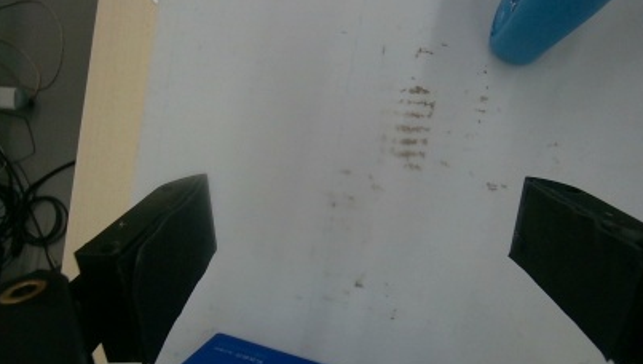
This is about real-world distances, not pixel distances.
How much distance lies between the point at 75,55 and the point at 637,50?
150.3 centimetres

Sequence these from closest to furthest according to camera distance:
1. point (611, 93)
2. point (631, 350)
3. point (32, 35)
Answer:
1. point (631, 350)
2. point (611, 93)
3. point (32, 35)

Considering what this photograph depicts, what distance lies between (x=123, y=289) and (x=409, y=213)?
267 mm

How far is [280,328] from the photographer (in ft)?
1.086

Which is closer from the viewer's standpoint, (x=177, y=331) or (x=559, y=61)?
(x=559, y=61)

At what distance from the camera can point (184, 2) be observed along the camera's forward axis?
0.341 meters

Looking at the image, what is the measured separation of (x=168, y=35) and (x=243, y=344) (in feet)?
1.018

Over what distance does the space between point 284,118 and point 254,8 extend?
10.9cm

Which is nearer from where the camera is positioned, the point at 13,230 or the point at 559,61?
the point at 559,61

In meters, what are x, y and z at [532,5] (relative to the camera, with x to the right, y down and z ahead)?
(0.127, -0.106, 0.203)

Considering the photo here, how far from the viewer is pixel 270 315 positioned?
33.3 centimetres

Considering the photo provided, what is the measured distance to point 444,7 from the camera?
0.960ft

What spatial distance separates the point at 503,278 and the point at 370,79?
0.207m

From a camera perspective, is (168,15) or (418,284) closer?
(418,284)

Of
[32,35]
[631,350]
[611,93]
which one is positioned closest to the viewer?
[631,350]

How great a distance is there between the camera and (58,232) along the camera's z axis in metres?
1.259

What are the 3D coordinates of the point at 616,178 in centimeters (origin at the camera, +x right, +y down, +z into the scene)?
(23.8, -0.3, 27.2)

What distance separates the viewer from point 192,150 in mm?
344

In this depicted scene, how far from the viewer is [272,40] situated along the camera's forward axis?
324mm

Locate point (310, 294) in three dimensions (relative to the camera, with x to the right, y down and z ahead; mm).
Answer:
(-10, 105, 324)

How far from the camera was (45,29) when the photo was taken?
48.71 inches

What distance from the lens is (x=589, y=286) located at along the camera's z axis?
69 millimetres

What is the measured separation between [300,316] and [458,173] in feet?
0.639
